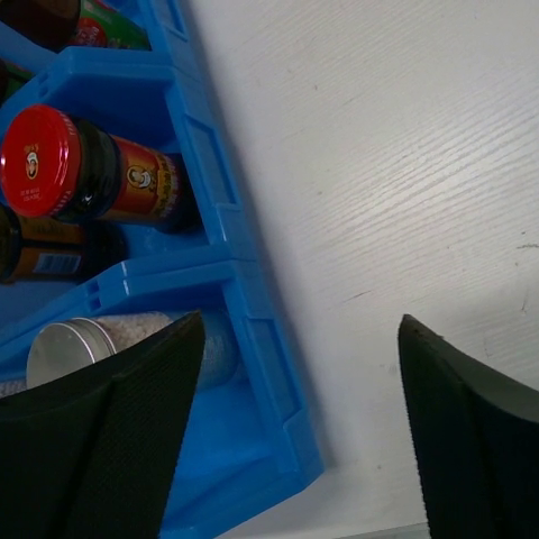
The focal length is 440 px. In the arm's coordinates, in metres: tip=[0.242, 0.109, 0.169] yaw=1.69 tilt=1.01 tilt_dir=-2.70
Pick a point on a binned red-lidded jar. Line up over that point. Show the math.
Binned red-lidded jar: at (65, 171)
Spot straight below the gripper: (419, 311)
Gap right in the picture ~ -0.161 m
Gap up in the picture ~ 0.078 m
Picture right, in the arm's axes = (cos(yaw), sin(yaw)) = (cos(1.69), sin(1.69)) = (-0.119, 0.993)
Picture up, in the arm's axes = (-sin(yaw), cos(yaw)) = (-0.993, -0.119)
Move = gap right * picture right + gap up * picture up = -0.161 * (-0.119, 0.993) + 0.078 * (-0.993, -0.119) = (-0.058, -0.169) m
Goal = tip + move = (0.242, 0.109) + (-0.058, -0.169) = (0.184, -0.060) m
Distance to move = sqrt((-0.058)**2 + (-0.169)**2) = 0.179 m
Lined up before moving (within 0.02 m)? 0.179 >= 0.02, so no
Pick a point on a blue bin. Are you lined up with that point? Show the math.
Blue bin: at (249, 454)
Spot straight below the gripper: (419, 311)
Gap right in the picture ~ -0.134 m
Gap up in the picture ~ -0.115 m
Picture right, in the arm's axes = (cos(yaw), sin(yaw)) = (cos(1.69), sin(1.69)) = (-0.119, 0.993)
Picture up, in the arm's axes = (-sin(yaw), cos(yaw)) = (-0.993, -0.119)
Move = gap right * picture right + gap up * picture up = -0.134 * (-0.119, 0.993) + (-0.115) * (-0.993, -0.119) = (0.130, -0.119) m
Goal = tip + move = (0.242, 0.109) + (0.130, -0.119) = (0.372, -0.010) m
Distance to move = sqrt(0.130**2 + (-0.119)**2) = 0.176 m
Lined up (within 0.02 m)? 0.176 >= 0.02, so no
